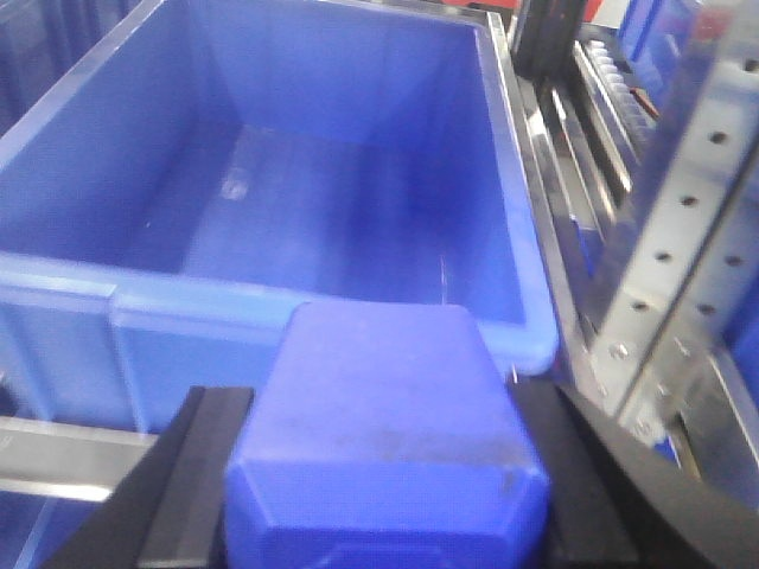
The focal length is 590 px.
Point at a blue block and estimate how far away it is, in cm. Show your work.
Position in the image: (383, 455)
Opposite edges: (241, 435), (525, 435)
Span in pixels = 525 - 241 = 284 px
Actual span ~ 3.7 cm
Distance = focal length * actual span / span in pixels = 590 * 3.7 / 284 = 7.7 cm
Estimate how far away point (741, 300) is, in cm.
47.6
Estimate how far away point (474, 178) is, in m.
0.526
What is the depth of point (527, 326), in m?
0.328
